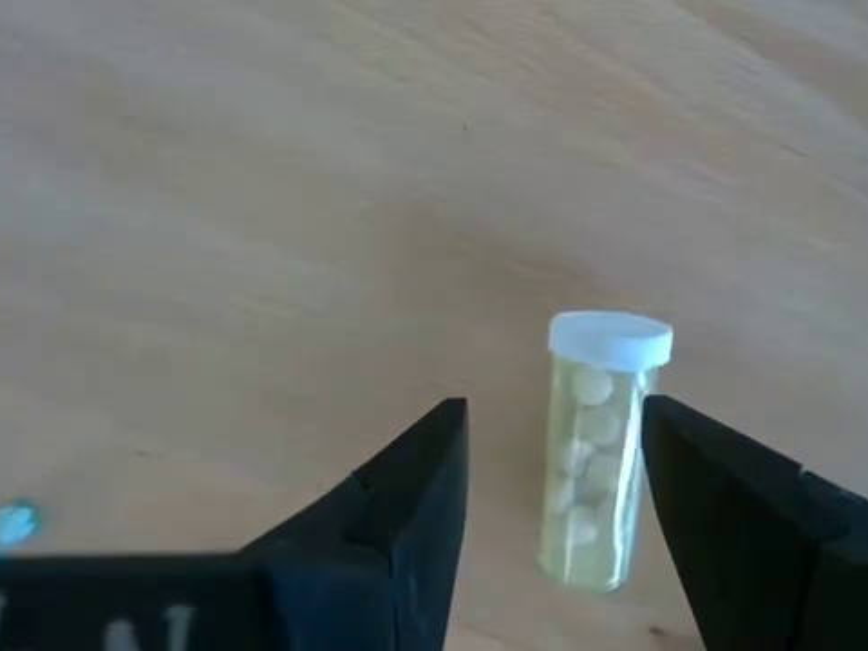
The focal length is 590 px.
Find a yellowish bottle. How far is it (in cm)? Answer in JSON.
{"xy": [610, 346], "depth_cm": 12.6}
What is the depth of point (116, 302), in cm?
15.0
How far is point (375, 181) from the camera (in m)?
0.141
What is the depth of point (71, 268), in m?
0.149
